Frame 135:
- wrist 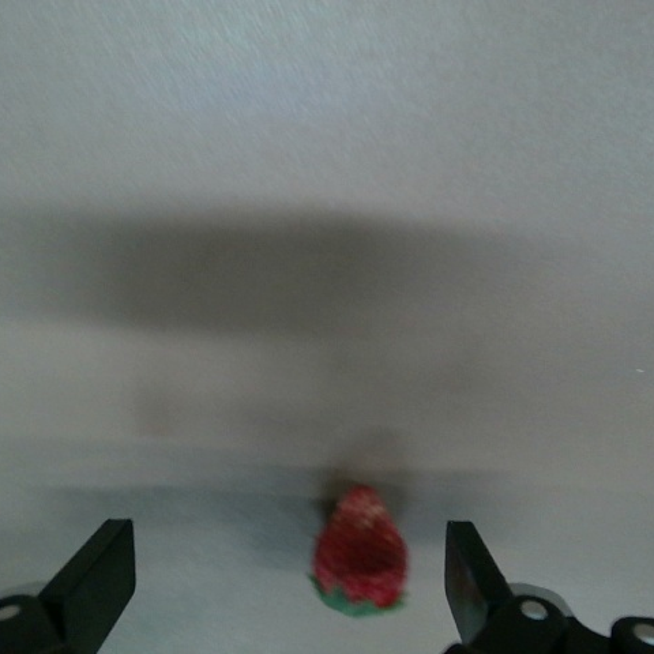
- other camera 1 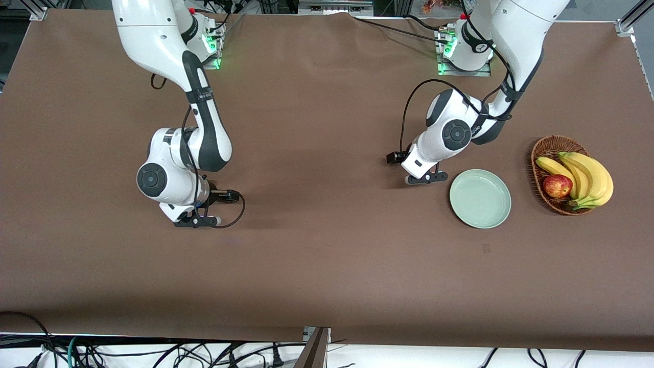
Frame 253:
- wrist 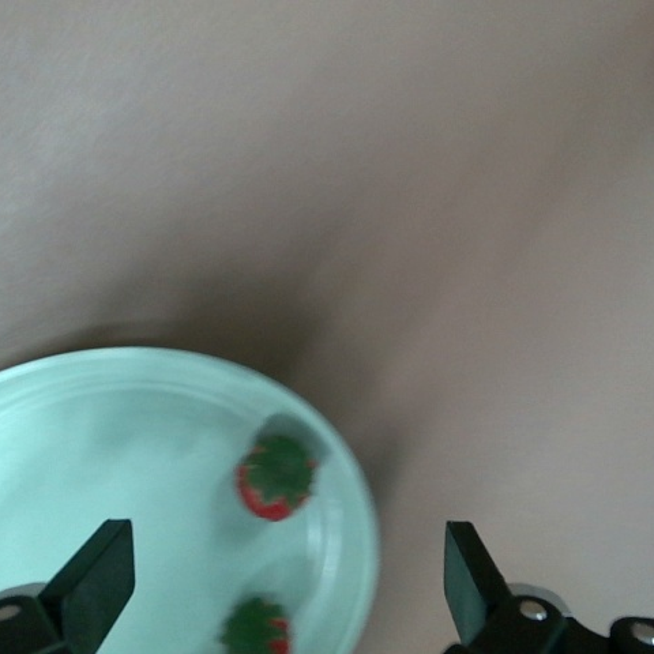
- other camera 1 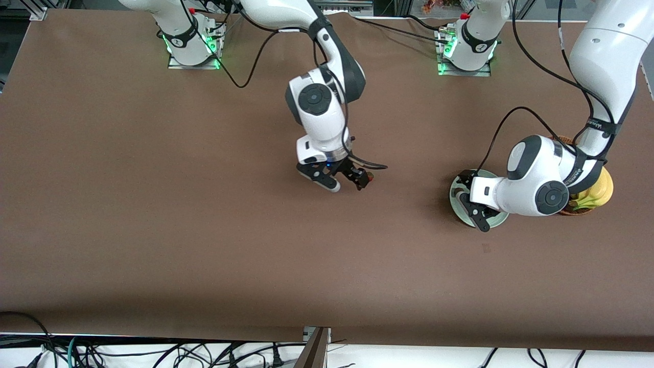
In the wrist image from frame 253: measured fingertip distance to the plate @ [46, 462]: 9.9 centimetres.
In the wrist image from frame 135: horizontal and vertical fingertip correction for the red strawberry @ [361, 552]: Right: 2.1 centimetres; down: 0.1 centimetres.
